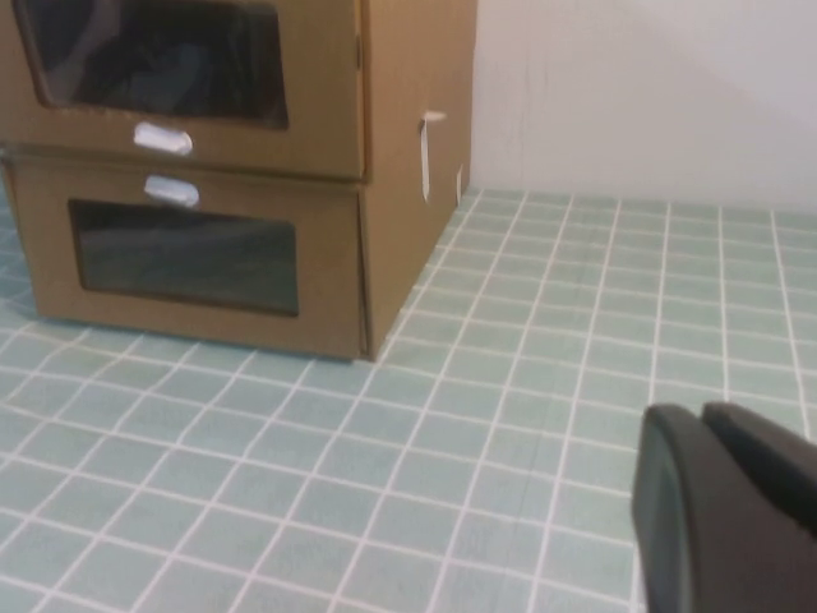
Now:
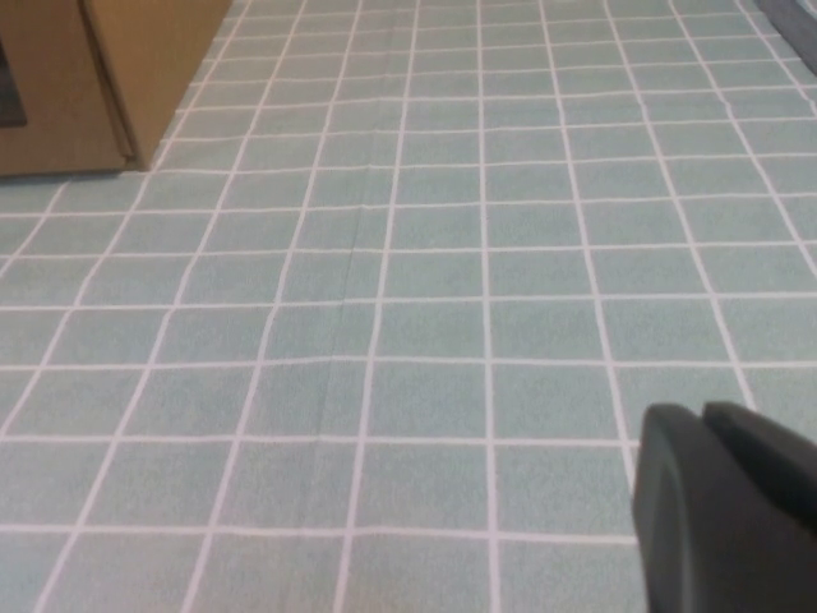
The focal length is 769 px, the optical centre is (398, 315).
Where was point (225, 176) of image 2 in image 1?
[433, 380]
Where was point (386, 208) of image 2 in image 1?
[561, 438]
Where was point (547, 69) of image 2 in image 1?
[718, 330]
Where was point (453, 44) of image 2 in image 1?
[637, 288]
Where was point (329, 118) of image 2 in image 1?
[523, 341]
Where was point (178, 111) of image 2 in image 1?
[401, 311]
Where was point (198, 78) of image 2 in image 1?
[420, 282]
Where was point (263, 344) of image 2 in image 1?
[452, 542]
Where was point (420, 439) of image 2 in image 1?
out of view
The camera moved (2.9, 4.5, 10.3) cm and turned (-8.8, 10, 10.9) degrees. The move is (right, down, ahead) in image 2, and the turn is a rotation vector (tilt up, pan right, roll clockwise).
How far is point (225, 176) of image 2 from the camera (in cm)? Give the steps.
In image 1: (433, 380)
Lens distortion: small
With the camera's turn undone = (433, 380) rotated by (8.8, -10, -10.9) degrees = (299, 267)
Disparity in y = 267 − 176 = 91 px
Pixels from centre = 267 − 315 = -48 px
Depth = (focal length × move down − pixels from centre × move ahead) ÷ disparity = (769 × 4.5 − (-48) × 10.3) ÷ 91 = (3460.5 − (-494.4)) ÷ 91 = 3954.9 ÷ 91 = 43.5 cm
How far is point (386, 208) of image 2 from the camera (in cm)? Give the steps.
In image 1: (561, 438)
Lens distortion: small
With the camera's turn undone = (561, 438) rotated by (8.8, -10, -10.9) degrees = (433, 299)
Disparity in y = 299 − 208 = 91 px
Pixels from centre = 299 − 315 = -16 px
Depth = (focal length × move down − pixels from centre × move ahead) ÷ disparity = (769 × 4.5 − (-16) × 10.3) ÷ 91 = (3460.5 − (-164.8)) ÷ 91 = 3625.3 ÷ 91 = 39.8 cm
